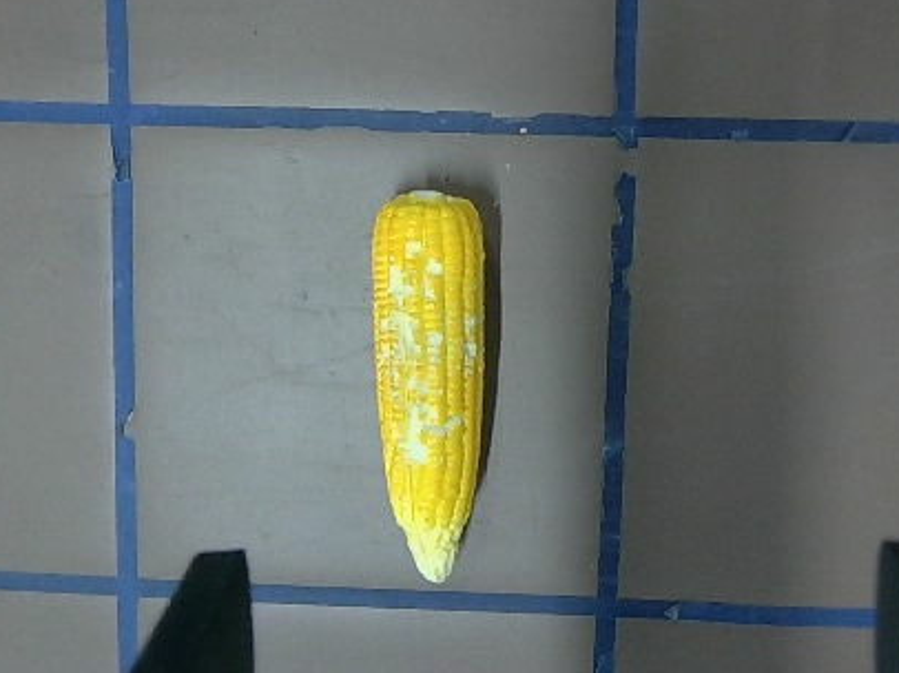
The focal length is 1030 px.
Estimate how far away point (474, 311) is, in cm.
51.2
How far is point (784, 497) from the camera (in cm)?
55.8
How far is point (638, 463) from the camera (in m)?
0.560
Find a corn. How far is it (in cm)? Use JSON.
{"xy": [428, 244], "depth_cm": 49.7}
